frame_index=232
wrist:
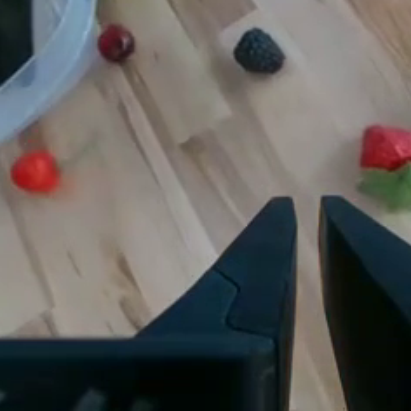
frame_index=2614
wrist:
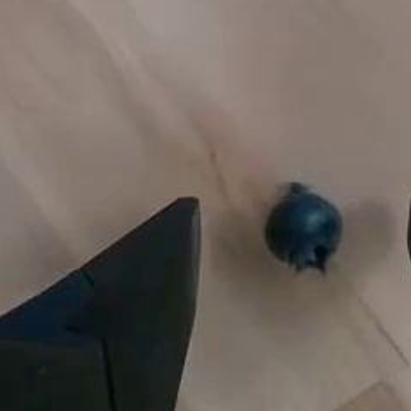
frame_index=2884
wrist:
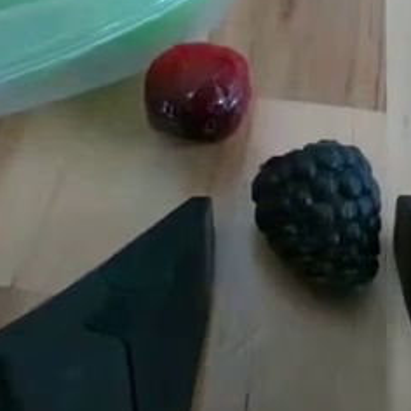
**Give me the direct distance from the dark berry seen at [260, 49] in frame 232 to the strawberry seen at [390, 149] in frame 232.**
Roughly 0.090 m.

